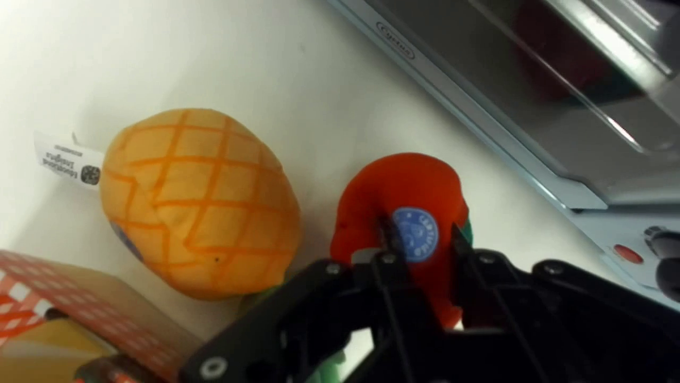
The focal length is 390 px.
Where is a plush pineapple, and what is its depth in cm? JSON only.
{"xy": [198, 202], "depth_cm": 16.0}
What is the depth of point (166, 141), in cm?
16.6
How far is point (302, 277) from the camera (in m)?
0.116
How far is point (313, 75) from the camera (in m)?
0.246
